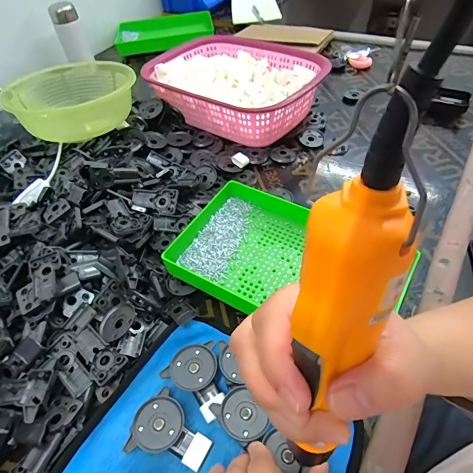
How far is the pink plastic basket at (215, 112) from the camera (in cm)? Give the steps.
Endpoints: (141, 67), (310, 109)
Physical size ≈ 31.0 cm
Size in pixels = √((310 − 141)² + (109 − 67)²) = 174 px
Focal length ≈ 360 px
Distance from the camera = focal length × physical size / size in pixels = 360 × 31.0 / 174 = 64.1 cm
